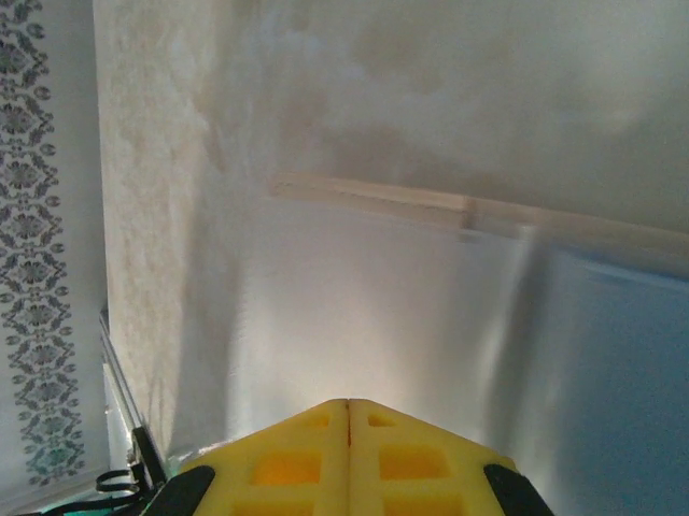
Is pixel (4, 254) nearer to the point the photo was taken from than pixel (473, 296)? no
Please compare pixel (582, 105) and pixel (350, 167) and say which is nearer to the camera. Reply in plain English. pixel (582, 105)
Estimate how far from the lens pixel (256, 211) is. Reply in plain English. I'd estimate 17.1 cm.
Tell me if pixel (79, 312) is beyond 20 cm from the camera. yes
